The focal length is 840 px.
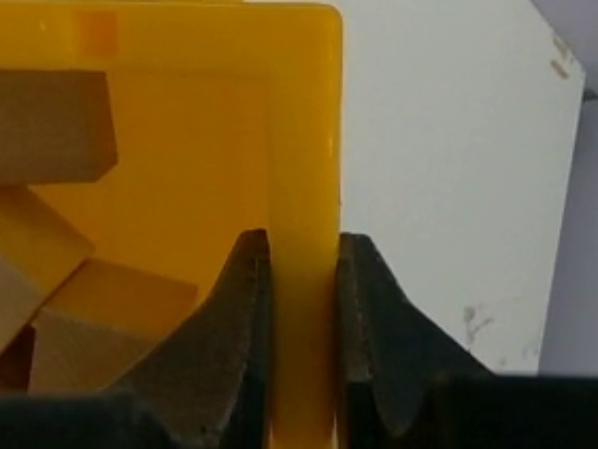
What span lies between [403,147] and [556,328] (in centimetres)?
26.6

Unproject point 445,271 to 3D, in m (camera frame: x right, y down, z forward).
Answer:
(0.092, 0.028, 0.527)

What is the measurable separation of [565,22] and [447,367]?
2.020 feet

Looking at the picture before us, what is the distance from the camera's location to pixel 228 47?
0.381 ft

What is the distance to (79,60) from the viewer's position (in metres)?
0.119

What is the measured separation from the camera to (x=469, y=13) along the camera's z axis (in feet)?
1.826

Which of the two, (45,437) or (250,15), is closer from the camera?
(45,437)

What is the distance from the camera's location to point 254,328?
99mm

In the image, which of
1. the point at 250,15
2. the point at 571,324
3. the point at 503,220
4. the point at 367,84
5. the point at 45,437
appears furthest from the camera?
the point at 571,324

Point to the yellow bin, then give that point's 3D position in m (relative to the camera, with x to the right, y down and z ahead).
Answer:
[305, 137], at (0.001, -0.013, 0.119)

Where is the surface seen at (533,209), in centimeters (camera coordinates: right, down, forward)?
(17.0, -1.1, 60.8)

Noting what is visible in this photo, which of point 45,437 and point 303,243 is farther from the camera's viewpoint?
point 303,243

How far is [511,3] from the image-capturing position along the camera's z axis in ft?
1.960

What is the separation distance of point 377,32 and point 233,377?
16.66 inches

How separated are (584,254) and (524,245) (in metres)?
0.119

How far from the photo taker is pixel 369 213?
0.474m

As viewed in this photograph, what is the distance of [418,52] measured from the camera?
20.17 inches

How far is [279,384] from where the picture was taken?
0.127 meters
